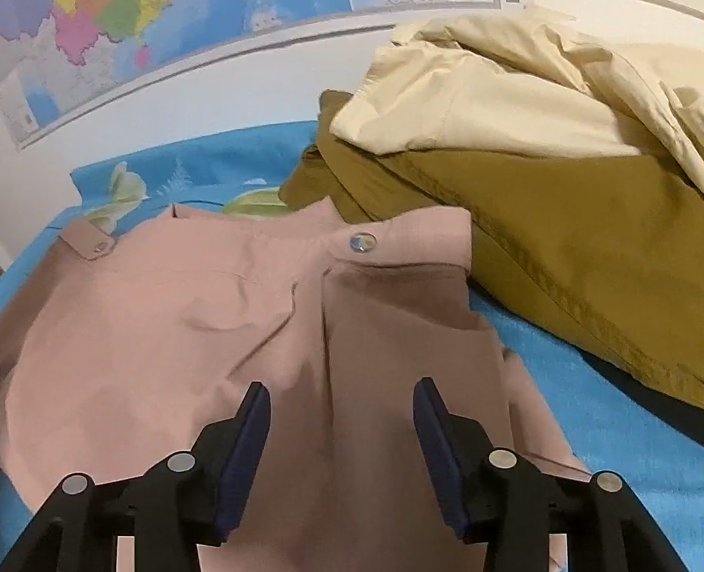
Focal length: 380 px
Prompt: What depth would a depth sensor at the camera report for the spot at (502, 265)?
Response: 17.7cm

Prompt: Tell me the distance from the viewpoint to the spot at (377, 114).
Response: 21.5cm

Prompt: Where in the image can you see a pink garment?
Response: (186, 360)

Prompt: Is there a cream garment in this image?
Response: yes

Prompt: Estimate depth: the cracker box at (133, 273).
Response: I can't see the cracker box here.

